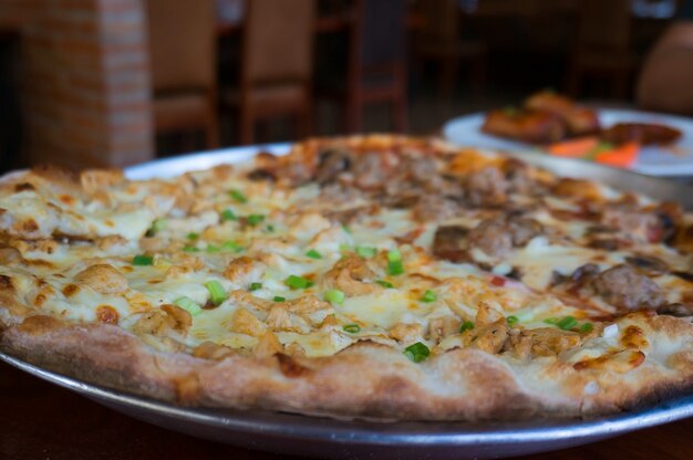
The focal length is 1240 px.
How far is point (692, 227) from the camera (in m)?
0.88
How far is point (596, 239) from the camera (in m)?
0.87
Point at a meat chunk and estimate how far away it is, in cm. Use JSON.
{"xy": [525, 125], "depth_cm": 113.1}
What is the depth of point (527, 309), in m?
0.77
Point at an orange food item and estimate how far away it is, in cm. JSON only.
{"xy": [573, 147], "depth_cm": 111.0}
